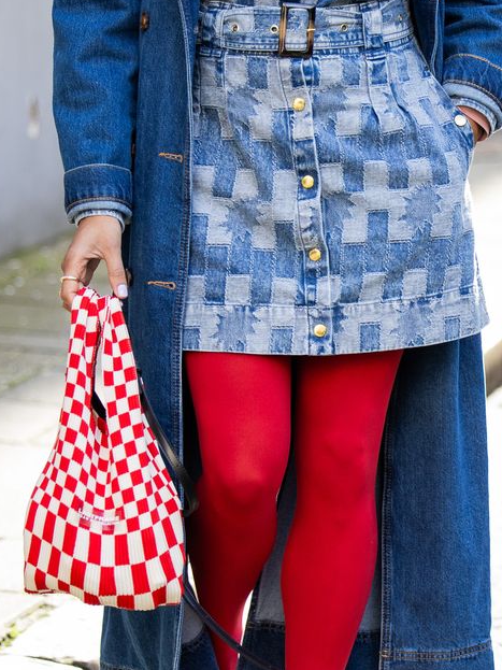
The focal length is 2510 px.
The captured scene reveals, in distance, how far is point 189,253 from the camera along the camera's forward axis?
3.56m

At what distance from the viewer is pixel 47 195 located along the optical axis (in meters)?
8.45

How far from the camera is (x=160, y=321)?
3.58 meters

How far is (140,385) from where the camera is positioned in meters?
3.54

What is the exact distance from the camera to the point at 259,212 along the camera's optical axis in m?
3.54

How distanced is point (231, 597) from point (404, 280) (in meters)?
0.56

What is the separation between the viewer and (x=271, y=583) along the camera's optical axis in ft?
12.8

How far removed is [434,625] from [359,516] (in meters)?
0.24

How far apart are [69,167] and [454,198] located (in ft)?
1.82

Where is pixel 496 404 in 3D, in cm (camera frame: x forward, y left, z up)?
(683, -67, -19)

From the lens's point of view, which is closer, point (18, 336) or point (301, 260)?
point (301, 260)

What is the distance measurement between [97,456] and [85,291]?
0.23m

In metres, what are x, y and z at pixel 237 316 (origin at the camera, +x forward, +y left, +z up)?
(3.54, 0.02, 0.03)

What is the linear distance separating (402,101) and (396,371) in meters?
0.41

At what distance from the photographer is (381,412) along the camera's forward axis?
3659 millimetres

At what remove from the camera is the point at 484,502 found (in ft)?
12.6

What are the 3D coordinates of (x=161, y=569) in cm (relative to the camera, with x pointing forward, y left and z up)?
(349, 12, -32)

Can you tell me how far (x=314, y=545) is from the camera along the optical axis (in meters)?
3.69

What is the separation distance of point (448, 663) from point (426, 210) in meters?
0.71

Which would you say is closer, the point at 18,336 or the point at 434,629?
the point at 434,629

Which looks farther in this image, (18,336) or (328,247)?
(18,336)
